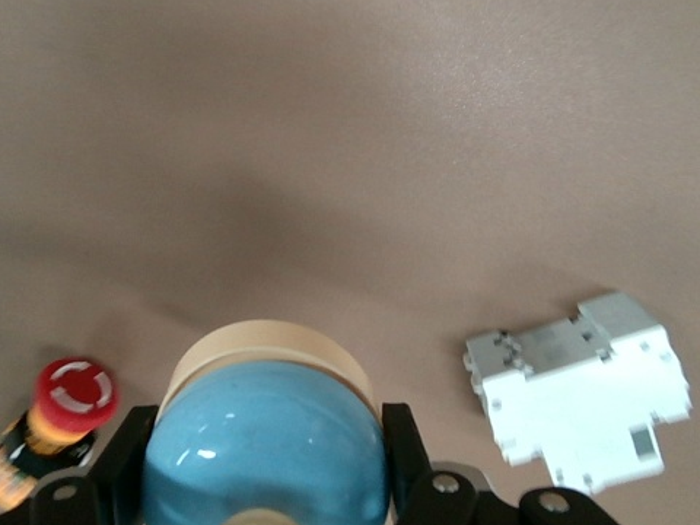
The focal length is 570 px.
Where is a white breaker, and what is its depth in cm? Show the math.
Location: (581, 387)
Endpoints: (492, 429), (682, 368)
Size in pixels = √((682 − 492)² + (429 − 368)²) = 200 px
Real size ≈ 7.6 cm
Depth = focal length × real size / size in pixels = 570 × 7.6 / 200 = 21.7 cm
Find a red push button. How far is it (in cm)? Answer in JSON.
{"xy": [72, 400], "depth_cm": 25.4}
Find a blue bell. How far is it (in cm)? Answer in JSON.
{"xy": [261, 455], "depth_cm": 11.7}
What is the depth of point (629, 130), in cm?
22.2
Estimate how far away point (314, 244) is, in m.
0.247
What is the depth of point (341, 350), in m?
0.144
